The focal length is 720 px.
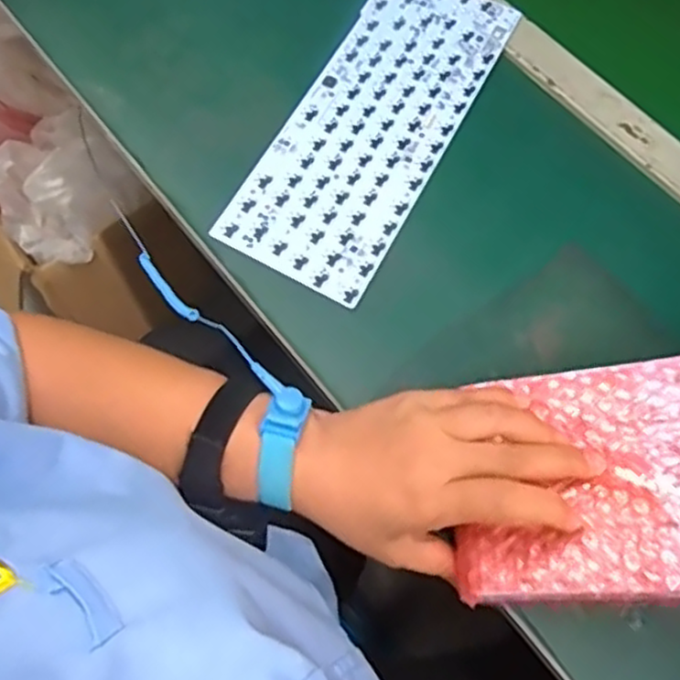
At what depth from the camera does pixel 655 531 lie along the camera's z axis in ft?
1.252

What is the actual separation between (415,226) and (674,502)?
0.800 feet

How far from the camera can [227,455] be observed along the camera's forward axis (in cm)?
42.2

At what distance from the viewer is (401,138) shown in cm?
54.6

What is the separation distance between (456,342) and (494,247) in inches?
3.20

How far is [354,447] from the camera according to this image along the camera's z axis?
412 mm

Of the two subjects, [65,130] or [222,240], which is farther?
[65,130]

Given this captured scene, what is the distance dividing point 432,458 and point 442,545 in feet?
0.219

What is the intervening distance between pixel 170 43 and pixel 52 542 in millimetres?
440

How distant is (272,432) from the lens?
1.376ft

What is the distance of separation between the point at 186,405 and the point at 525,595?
8.29 inches

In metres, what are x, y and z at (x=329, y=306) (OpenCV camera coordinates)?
(-0.007, -0.026, 0.502)

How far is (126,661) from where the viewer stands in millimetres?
254

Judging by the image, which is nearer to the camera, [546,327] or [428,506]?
[428,506]

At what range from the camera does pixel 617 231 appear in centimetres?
53.2

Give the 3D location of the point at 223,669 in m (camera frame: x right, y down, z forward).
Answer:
(-0.042, 0.116, 0.275)

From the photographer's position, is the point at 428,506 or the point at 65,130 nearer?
the point at 428,506

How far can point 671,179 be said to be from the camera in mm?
545

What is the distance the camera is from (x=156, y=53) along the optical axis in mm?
562

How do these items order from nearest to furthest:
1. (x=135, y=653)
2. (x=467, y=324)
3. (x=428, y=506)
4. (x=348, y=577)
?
(x=135, y=653) → (x=428, y=506) → (x=467, y=324) → (x=348, y=577)

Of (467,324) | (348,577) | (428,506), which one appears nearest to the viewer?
(428,506)

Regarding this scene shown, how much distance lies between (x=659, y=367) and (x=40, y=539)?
1.081ft

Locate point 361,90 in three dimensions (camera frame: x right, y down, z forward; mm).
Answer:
(18, -204, 560)
